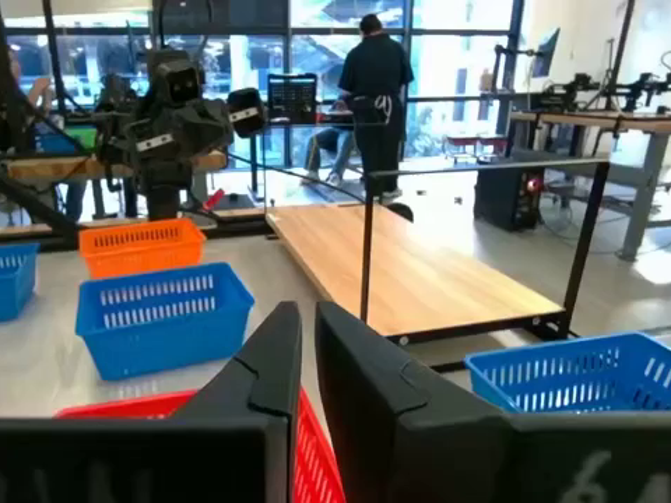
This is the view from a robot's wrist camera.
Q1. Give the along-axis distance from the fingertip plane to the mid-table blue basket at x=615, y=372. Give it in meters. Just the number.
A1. 0.187

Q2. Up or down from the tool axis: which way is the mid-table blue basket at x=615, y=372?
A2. down

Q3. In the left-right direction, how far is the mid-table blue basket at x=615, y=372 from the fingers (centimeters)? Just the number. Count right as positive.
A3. 24.5

